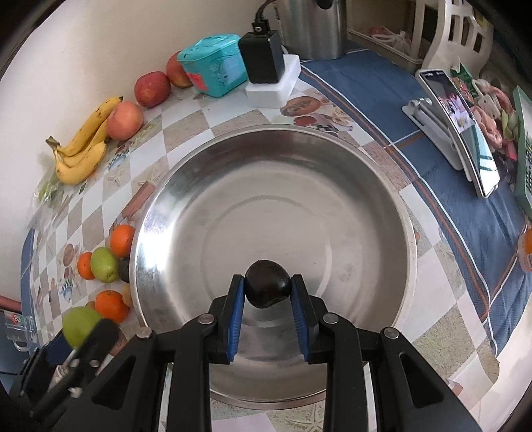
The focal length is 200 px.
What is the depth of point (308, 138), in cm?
16.4
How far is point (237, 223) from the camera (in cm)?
18.3
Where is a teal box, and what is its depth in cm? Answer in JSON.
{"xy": [213, 63], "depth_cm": 19.6}
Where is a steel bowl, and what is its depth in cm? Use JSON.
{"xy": [294, 197], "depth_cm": 17.9}
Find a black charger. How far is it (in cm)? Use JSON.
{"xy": [266, 62], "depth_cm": 17.0}
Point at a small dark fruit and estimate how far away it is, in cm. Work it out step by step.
Position in the image: (266, 282)
Opposite edges: (255, 262), (276, 303)
Span in the image = √((276 − 255)² + (303 − 262)²) = 46 px
Physical span ≈ 2.7 cm
Distance from the camera = focal length × physical span / span in the image = 200 × 2.7 / 46 = 11.7 cm
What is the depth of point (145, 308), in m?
0.14
